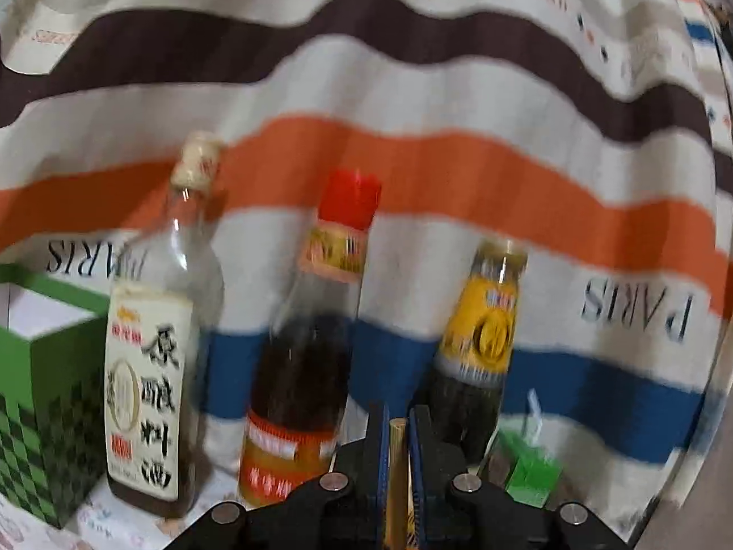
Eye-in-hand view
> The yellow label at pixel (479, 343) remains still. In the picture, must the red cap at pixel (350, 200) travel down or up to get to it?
down
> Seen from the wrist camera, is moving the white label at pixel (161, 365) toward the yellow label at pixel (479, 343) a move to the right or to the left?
right
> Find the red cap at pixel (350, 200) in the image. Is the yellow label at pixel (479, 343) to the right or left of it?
right
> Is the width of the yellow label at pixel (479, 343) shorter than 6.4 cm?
yes
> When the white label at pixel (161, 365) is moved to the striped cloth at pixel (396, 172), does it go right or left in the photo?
right
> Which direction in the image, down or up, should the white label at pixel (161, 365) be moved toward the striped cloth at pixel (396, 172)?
up
